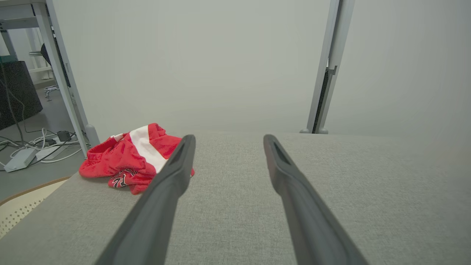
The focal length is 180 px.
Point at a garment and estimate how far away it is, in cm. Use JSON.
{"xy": [128, 158], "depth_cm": 27.3}
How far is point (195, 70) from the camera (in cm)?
72.1
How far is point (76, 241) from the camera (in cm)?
20.3
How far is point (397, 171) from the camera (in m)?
0.321
